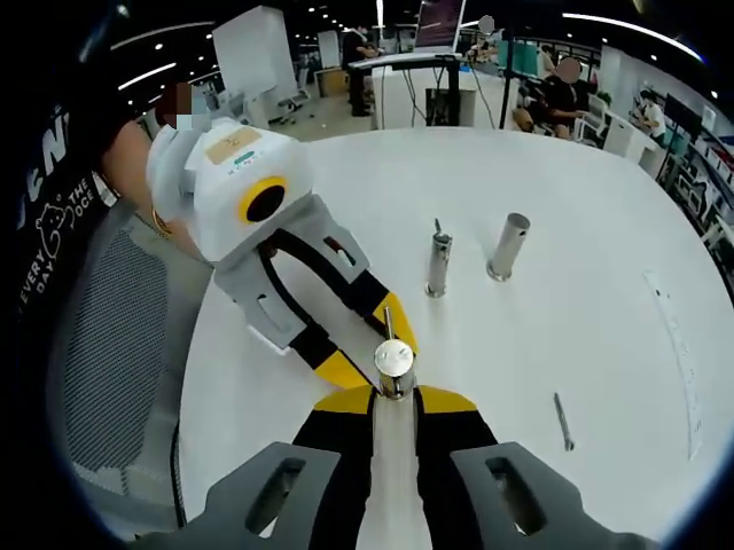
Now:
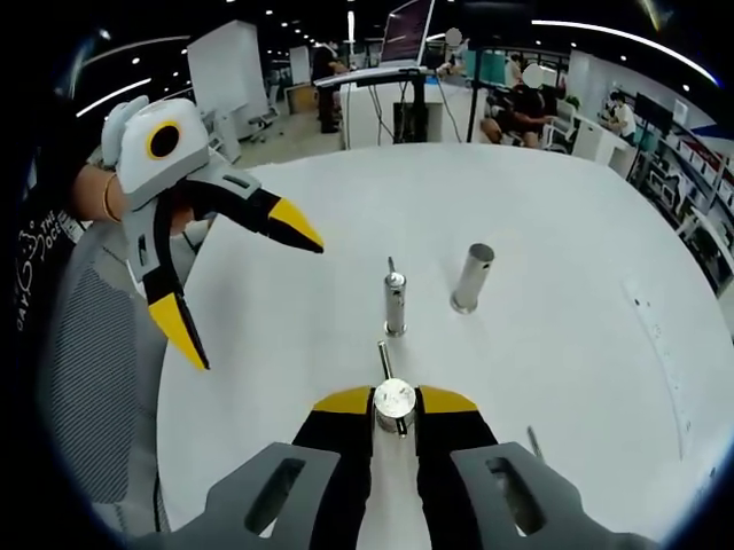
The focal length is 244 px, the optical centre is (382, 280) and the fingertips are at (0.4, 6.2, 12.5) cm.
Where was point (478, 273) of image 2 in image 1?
[515, 240]
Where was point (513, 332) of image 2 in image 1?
[543, 303]
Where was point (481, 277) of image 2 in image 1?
[517, 245]
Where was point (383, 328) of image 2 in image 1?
[425, 287]
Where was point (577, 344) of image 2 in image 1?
[601, 323]
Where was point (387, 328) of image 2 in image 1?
[427, 288]
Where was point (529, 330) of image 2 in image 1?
[558, 303]
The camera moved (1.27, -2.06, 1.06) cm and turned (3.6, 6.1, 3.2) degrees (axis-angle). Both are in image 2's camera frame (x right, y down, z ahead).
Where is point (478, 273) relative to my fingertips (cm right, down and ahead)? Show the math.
Match in image 1: (515, 240)
Lens distortion: too large to triangulate
Depth by eye ≈ 16.9 cm
Right of the camera ≈ 7.1 cm
Down from the camera ≈ -0.5 cm
From the fingertips = (right, down, depth) − fingertips = (7.1, -0.5, 16.9) − (0.4, 6.2, 12.5) = (6.7, -6.7, 4.4) cm
Between the fingers? no
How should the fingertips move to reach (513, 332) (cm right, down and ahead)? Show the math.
Match in image 1: (543, 303)
Lens distortion: too large to triangulate
Depth by eye ≈ 19.0 cm
Right of the camera ≈ 11.6 cm
Down from the camera ≈ 4.7 cm
From the fingertips = (right, down, depth) − fingertips = (11.6, 4.7, 19.0) − (0.4, 6.2, 12.5) = (11.2, -1.5, 6.5) cm
Between the fingers? no
